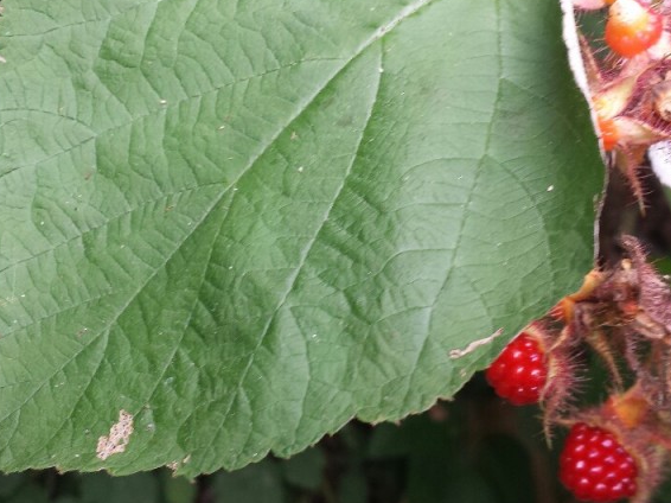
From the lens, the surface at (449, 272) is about 0.168m away.
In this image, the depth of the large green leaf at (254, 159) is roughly 0.171m.
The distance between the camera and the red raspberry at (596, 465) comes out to 0.203m.
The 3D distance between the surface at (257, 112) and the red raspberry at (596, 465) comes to 0.078m.
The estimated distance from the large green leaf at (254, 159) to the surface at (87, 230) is 0.023m.
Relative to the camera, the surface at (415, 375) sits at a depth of 0.165m.
